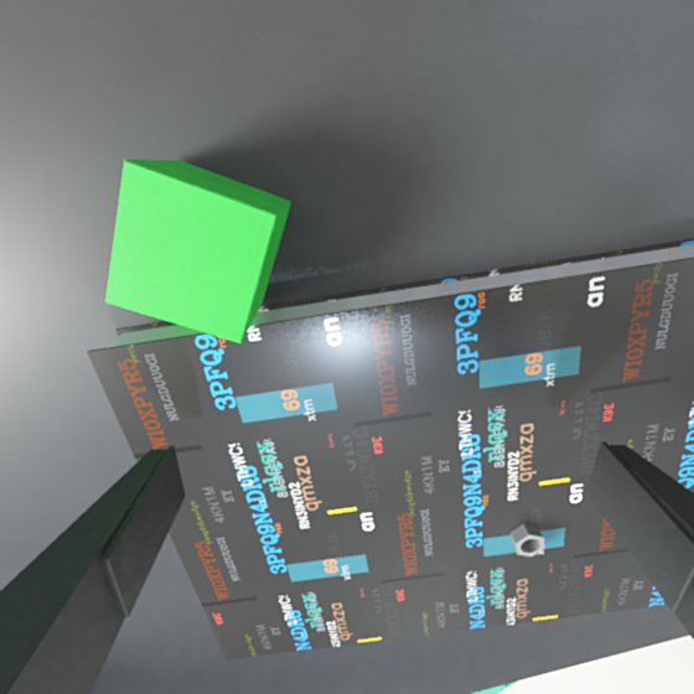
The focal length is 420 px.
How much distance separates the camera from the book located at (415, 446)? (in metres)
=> 0.132 metres from the camera.
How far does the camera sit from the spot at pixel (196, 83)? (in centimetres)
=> Its depth is about 10.6 centimetres.
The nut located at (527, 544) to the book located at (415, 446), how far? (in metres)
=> Estimated: 0.061 metres.
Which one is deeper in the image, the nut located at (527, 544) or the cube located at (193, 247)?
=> My answer is the nut.
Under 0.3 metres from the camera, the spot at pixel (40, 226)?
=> yes
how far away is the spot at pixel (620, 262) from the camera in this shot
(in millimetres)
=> The depth is 121 millimetres.
